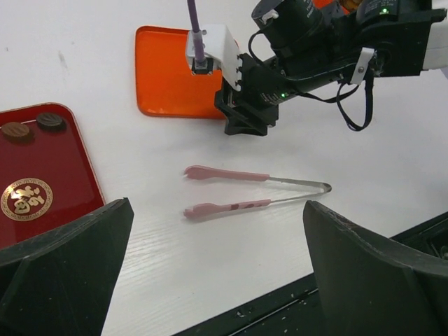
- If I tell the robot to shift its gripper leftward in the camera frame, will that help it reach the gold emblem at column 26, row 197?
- Yes
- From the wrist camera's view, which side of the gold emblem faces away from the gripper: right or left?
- Left
